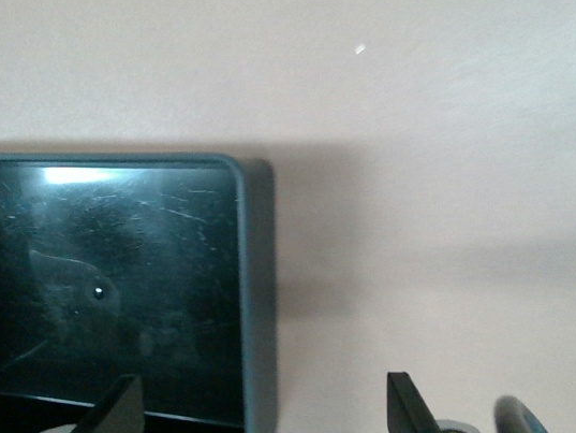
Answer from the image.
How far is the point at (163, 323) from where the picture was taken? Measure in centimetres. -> 32.5 cm.
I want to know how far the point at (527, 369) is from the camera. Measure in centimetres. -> 29.1 cm.
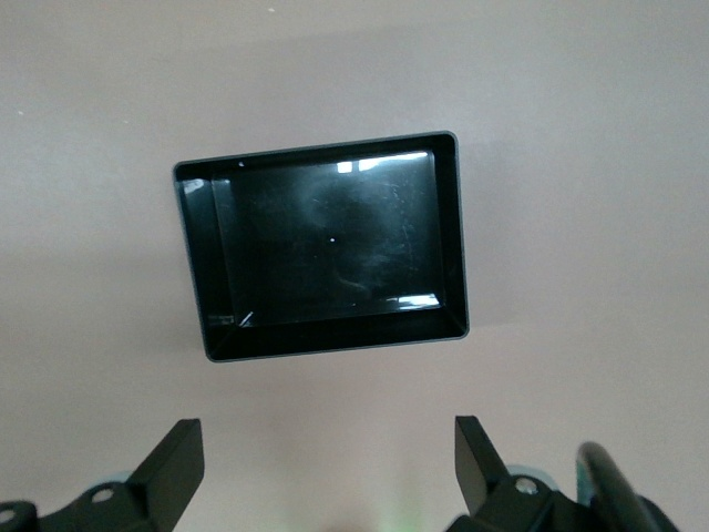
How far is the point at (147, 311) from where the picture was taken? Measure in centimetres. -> 62.0 cm.
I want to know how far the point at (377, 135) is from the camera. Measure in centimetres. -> 56.4 cm.
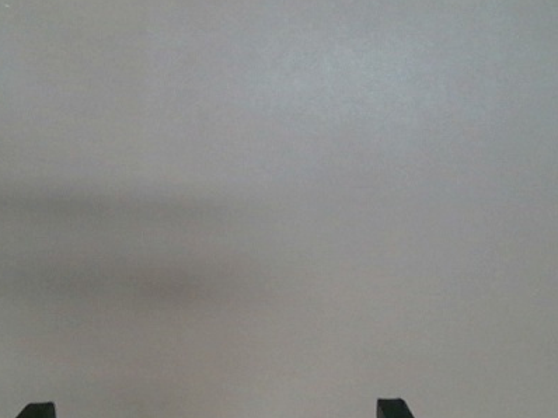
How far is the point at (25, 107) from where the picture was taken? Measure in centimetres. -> 58.9 cm.
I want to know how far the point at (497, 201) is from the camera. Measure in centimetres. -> 62.3 cm.
